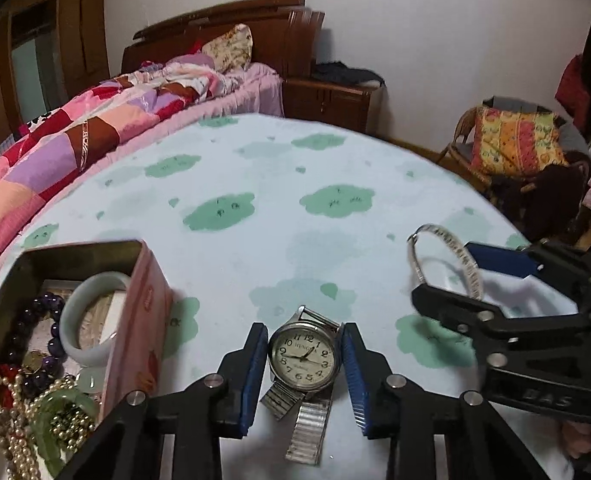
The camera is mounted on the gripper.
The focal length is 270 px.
**Question:** If I'm looking through this camera, how far away is the spot at column 440, row 112 (cm)?
**Answer:** 141.9

**Question:** How much depth separates the spot at column 342, row 301 from the spot at column 471, row 80 (cm)?
**Answer:** 101.0

**Question:** distance camera the spot at column 436, row 210
[cm]
**Answer:** 23.0

**Question:** Can you tell me which is farther away, the spot at column 167, row 96 or the spot at column 513, row 182?
**Answer:** spot at column 167, row 96

**Question:** Depth estimate for the spot at column 156, row 325, please. [cm]
**Answer:** 13.4

**Question:** what's the real distance the spot at column 440, row 112 to the spot at column 436, row 210
[cm]
**Answer:** 166.5

**Question:** How much is the distance from the spot at column 513, row 182 to the spot at column 342, row 301 (cm)?
**Answer:** 90.7

